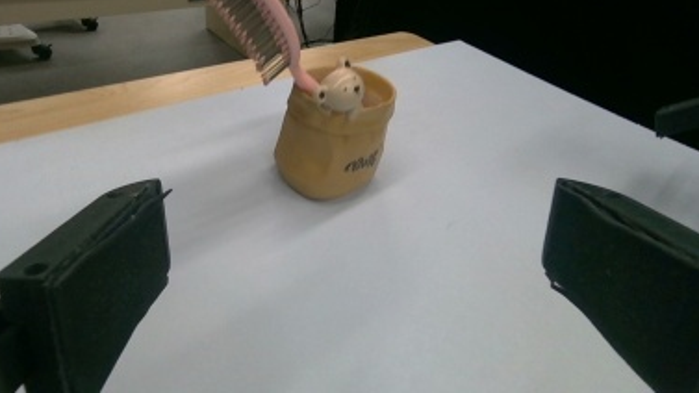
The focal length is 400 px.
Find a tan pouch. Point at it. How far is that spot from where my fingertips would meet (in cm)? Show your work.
Where the fingertips would meet: at (348, 197), depth ~ 11.4 cm
Tan pouch: at (330, 145), depth ~ 27.3 cm
Forward = object depth - fingertip depth = 27.3 - 11.4 = 15.9 cm
Right of the fingertips ~ 0.2 cm
Down from the fingertips ~ -2.5 cm
Distance = sqrt(forward**2 + right**2 + down**2) = sqrt(15.9**2 + 0.2**2 + (-2.5)**2) = 16.1 cm
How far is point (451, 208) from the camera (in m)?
0.320
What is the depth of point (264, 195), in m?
0.301
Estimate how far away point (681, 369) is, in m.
0.062
